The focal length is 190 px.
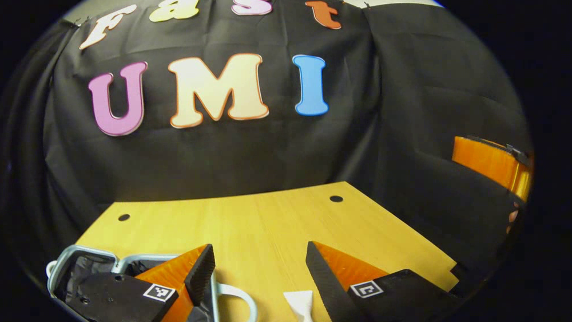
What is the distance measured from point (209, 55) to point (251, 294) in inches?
32.17

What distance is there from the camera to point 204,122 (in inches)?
23.90

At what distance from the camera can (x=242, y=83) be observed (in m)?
0.603

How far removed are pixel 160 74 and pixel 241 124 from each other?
38.8cm

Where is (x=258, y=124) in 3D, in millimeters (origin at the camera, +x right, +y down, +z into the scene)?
(-101, -162, 684)

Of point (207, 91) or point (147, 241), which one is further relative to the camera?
point (207, 91)

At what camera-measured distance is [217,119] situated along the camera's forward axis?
0.621 meters

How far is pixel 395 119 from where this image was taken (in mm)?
830

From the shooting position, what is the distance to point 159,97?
50.9cm

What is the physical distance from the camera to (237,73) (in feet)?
1.909

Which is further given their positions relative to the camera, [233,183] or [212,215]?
[233,183]

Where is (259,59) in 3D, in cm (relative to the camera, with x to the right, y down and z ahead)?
(-8.2, -43.2, 58.8)

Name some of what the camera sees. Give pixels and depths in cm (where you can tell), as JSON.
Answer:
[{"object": "table", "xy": [259, 222], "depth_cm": 54.3}, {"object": "small white tube", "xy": [304, 315]}]

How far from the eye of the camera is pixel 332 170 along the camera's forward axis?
0.894 meters

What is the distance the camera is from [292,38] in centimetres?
59.2

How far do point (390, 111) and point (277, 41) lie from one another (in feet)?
2.240

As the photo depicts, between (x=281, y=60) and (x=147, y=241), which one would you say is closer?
(x=147, y=241)

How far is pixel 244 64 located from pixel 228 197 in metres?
0.591
